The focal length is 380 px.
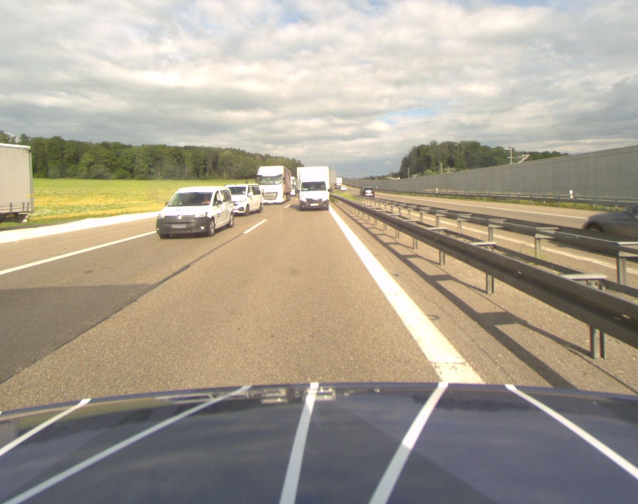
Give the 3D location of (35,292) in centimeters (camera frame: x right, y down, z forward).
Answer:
(-500, 68, 684)

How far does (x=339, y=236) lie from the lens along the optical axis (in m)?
12.9

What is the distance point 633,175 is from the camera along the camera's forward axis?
97.1 ft

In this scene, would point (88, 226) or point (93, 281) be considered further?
point (88, 226)

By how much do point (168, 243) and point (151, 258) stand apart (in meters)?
2.82

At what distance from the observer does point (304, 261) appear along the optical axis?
8.78 metres

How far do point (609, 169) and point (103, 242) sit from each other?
37572 mm

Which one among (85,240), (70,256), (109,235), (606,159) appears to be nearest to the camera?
(70,256)

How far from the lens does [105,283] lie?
24.3ft

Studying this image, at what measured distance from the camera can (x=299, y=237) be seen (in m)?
12.8

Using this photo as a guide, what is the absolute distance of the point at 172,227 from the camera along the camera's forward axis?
12.2m

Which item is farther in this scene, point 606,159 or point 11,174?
point 606,159

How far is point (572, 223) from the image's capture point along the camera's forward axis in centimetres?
1728

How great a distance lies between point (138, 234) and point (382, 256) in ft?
36.3

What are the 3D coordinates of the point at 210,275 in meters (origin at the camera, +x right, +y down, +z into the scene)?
(-2.16, 0.43, 7.67)

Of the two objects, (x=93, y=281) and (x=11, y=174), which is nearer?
(x=93, y=281)

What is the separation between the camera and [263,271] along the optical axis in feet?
26.2

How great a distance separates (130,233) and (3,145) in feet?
24.6

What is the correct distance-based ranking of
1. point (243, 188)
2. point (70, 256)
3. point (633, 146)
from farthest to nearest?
point (633, 146), point (243, 188), point (70, 256)

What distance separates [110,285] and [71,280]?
1.15 meters

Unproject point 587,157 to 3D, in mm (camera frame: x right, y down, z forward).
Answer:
(24379, -8662, 34049)

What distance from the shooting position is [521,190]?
4477 cm

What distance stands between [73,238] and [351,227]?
10.9 metres
